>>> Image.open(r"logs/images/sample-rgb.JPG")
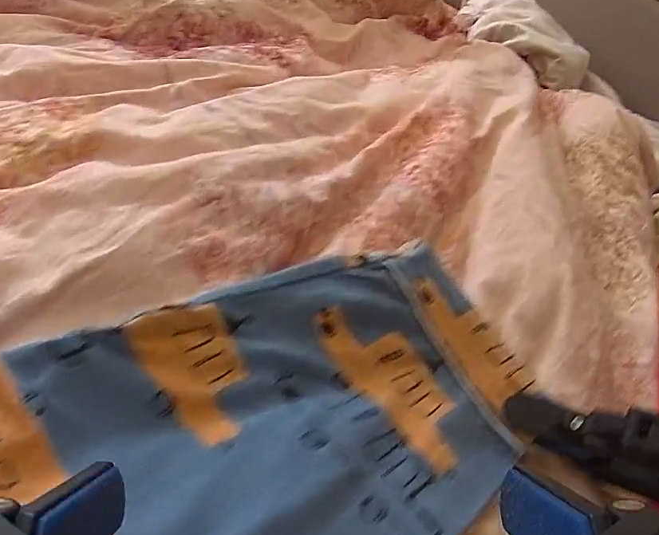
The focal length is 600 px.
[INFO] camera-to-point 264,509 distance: 20.7 centimeters
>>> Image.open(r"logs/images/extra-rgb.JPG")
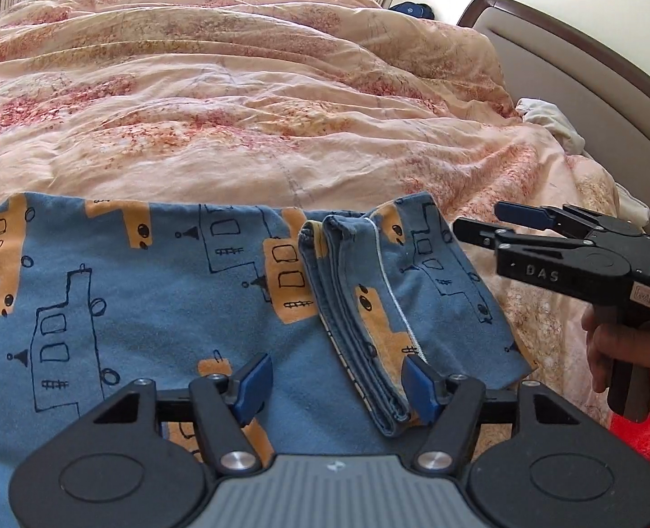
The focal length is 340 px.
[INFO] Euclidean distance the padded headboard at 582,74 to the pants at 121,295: 162.4 centimeters
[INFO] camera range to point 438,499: 4.6 centimeters
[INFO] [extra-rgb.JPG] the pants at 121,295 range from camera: 15.0 centimeters
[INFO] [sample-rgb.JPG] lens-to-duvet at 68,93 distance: 36.7 centimeters
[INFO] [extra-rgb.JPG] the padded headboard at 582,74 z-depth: 91.6 centimeters
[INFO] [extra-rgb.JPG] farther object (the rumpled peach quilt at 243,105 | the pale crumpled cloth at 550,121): The pale crumpled cloth
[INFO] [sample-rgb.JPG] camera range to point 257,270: 30.0 centimeters
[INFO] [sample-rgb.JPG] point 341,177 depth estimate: 38.0 centimeters
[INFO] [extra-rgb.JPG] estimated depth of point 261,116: 31.1 centimeters
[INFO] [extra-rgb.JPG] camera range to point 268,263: 19.1 centimeters
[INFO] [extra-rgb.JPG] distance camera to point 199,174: 21.5 centimeters
